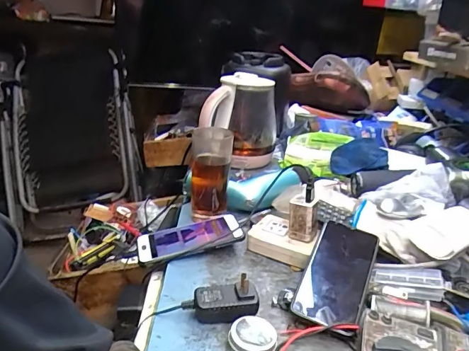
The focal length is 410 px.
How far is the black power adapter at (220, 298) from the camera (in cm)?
47.0
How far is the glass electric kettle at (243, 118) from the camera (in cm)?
90.3
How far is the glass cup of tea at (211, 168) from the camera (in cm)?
68.3
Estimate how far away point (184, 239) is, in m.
0.608
